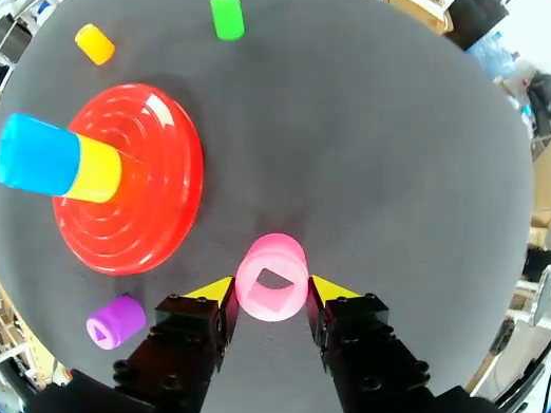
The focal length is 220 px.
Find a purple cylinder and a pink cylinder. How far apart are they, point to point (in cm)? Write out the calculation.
Purple cylinder: at (115, 322), depth ≈ 12.0 cm
Pink cylinder: at (274, 252), depth ≈ 10.7 cm
Difference in the image plane ≈ 14.6 cm
Depth difference = 12.0 − 10.7 = 1.3 cm
Total distance = √(difference in the image plane² + depth difference²) = √(14.6² + 1.3²) = 14.7 cm
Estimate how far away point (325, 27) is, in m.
0.18
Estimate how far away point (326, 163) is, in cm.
17.6
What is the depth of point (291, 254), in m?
0.11
